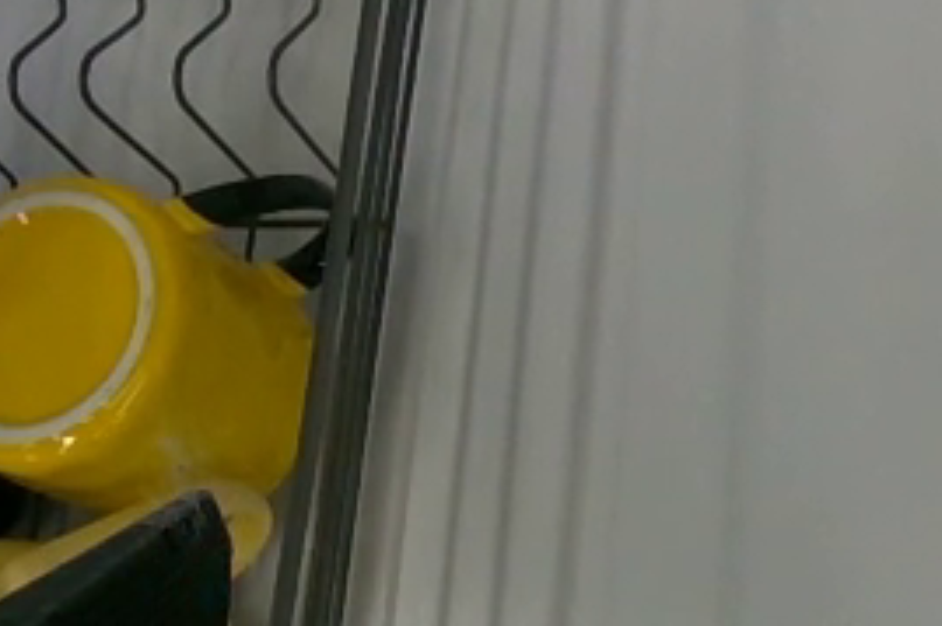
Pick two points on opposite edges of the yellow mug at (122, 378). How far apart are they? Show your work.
Actual span ≈ 8.5 cm
Edges: (119, 185), (124, 504)
Apparent span = √((124 - 119)² + (504 - 185)²) = 319 px
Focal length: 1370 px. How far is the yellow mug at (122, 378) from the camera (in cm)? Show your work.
Depth = focal length · actual span / apparent span = 1370 · 8.5 / 319 = 36.5 cm
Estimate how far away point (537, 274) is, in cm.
45.3
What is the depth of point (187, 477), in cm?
37.6
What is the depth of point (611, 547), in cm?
42.3
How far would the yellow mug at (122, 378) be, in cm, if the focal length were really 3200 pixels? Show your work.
Depth = focal length · actual span / apparent span = 3200 · 8.5 / 319 = 85.3 cm
